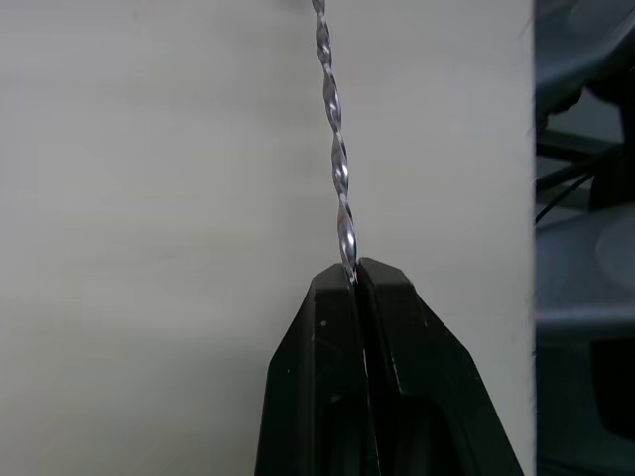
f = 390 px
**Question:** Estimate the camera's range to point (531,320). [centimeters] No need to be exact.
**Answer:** Around 12 centimeters.

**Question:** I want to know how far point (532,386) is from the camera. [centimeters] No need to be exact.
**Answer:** Around 11 centimeters.

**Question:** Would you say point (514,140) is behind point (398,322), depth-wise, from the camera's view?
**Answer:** Yes.

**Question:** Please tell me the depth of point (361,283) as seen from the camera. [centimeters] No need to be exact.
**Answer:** Around 8 centimeters.

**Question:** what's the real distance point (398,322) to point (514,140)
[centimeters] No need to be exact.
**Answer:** Around 11 centimeters.

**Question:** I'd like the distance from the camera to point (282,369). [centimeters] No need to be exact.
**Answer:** Around 6 centimeters.

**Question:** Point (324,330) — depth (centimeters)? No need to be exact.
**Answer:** Around 7 centimeters.

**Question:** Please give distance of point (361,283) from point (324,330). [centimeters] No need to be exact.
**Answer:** Around 2 centimeters.

